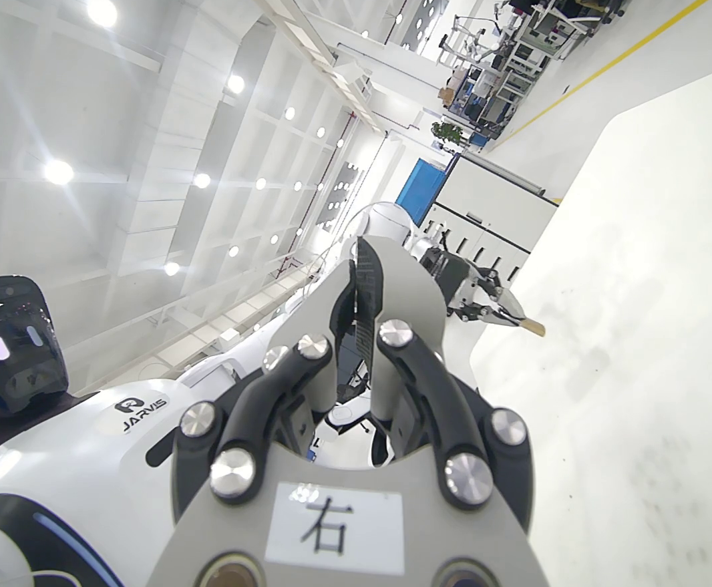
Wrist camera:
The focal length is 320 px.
Question: Estimate the distance from the camera to point x=403, y=11. Round it. Write numbers in words.
Answer: eighteen feet

Question: Estimate the distance from the camera to point x=196, y=304. Round it. Write numbers in words.
Answer: nineteen feet

Question: Estimate the distance from the camera to point x=292, y=79. Round it. Write numbers in words.
Answer: fifteen feet

Question: Estimate the distance from the camera to point x=80, y=327. Round it. Write numbers in words.
Answer: thirteen feet

Question: If you stretched a string from point x=196, y=304 straight to point x=23, y=344, how long would it be? Round it. Write numbers in words.
Answer: nineteen feet

Question: Please compute the straight-line distance between point x=527, y=396 and point x=403, y=11. Round it. Write numbers in words.
Answer: twenty-five feet

